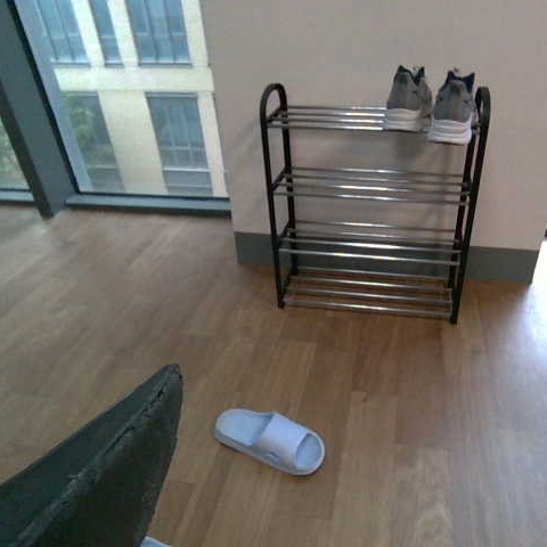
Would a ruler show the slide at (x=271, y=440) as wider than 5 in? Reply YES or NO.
NO
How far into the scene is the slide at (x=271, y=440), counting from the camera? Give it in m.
0.77 m from the camera.
